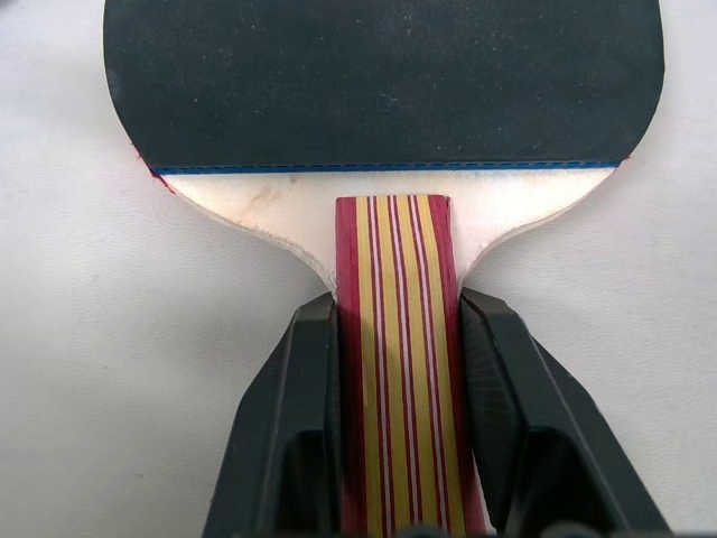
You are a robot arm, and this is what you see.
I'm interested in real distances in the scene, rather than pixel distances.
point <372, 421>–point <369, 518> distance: 0.6 inches
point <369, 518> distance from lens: 2.9 inches
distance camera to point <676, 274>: 4.4 inches
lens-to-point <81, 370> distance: 4.0 inches
